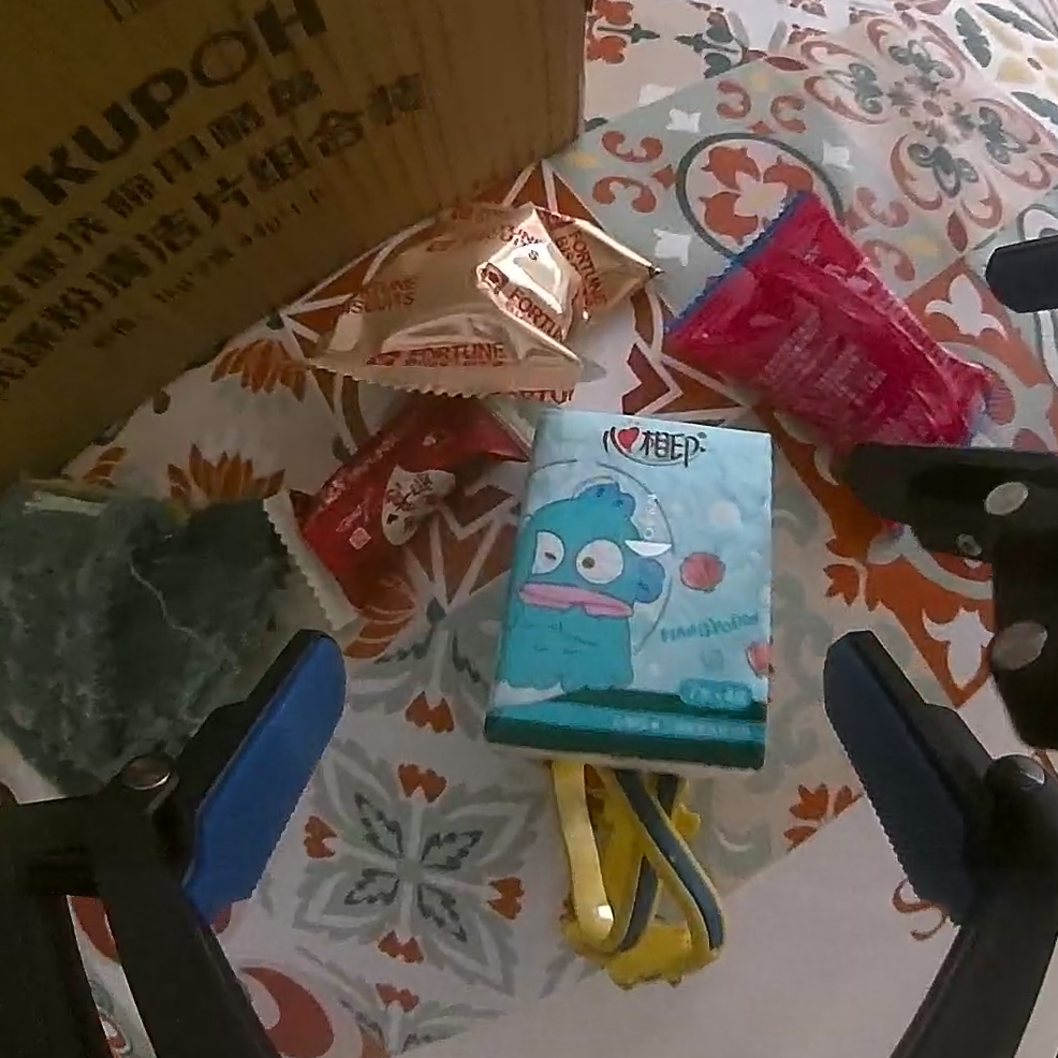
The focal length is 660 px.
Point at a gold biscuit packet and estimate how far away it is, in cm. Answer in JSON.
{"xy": [474, 308], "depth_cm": 12.4}
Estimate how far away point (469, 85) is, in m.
0.138
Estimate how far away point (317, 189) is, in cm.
14.2
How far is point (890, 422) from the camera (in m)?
0.146
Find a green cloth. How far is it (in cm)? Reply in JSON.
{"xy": [105, 622], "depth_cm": 11.9}
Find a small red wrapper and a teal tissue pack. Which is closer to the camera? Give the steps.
Small red wrapper: at (350, 531), depth ≈ 14.2 cm
Teal tissue pack: at (635, 622), depth ≈ 11.8 cm
Depths: 11.8 < 14.2
Answer: teal tissue pack
